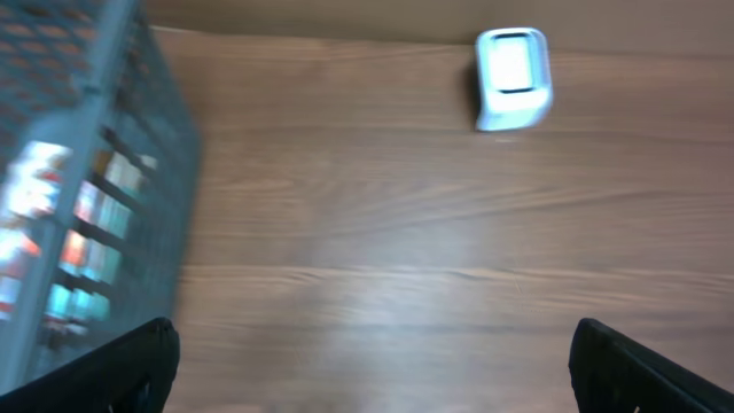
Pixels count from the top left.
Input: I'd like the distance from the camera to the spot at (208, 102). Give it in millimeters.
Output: 555 mm
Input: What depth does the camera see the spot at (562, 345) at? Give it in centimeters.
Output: 47.2 cm
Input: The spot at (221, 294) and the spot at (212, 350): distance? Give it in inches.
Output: 2.6 in
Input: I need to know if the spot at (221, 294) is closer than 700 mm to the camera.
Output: yes
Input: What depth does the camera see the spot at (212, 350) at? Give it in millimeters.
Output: 445 mm
